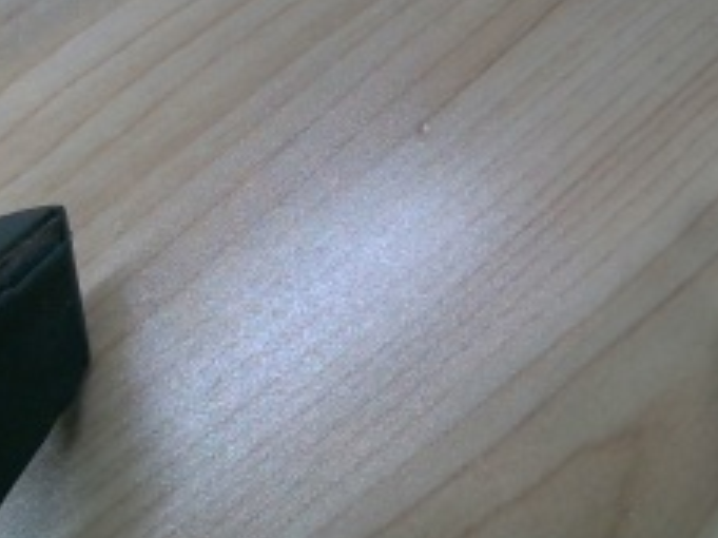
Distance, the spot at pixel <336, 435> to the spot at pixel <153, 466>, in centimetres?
2.5 cm
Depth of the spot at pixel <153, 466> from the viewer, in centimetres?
9.3 cm
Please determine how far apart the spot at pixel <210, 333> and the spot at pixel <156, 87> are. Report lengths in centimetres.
4.4 cm
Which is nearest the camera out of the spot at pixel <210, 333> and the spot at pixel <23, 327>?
the spot at pixel <23, 327>
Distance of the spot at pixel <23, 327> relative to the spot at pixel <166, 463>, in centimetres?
2.9 cm
